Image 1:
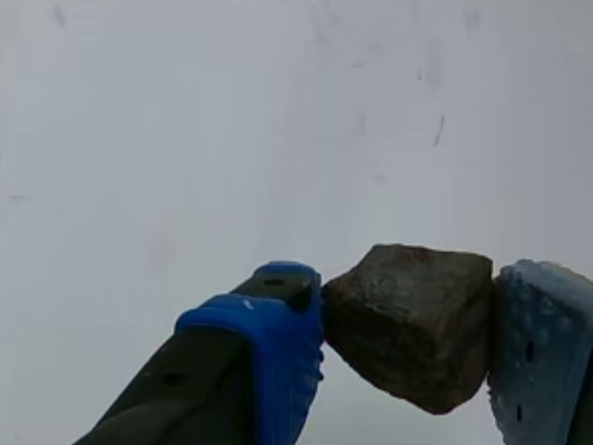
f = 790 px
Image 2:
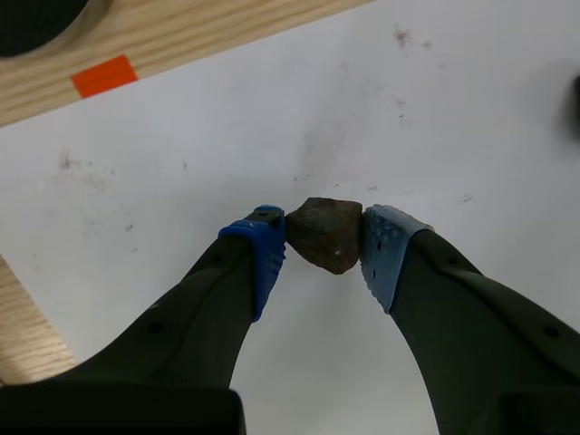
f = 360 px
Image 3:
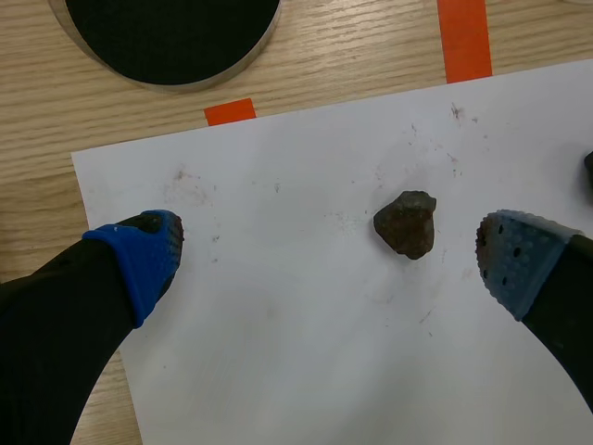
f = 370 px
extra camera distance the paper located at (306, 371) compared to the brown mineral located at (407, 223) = 2.2 centimeters.
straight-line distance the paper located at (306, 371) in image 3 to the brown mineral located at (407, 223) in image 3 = 8.1 centimeters.
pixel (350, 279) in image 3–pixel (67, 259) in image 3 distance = 11.4 centimeters.
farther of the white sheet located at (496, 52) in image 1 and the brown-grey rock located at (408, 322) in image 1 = The white sheet.
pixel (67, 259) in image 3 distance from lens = 7.4 centimeters.
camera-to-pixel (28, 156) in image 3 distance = 14.9 centimeters.
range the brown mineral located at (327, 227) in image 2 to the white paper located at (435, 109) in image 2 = 5.5 centimeters.
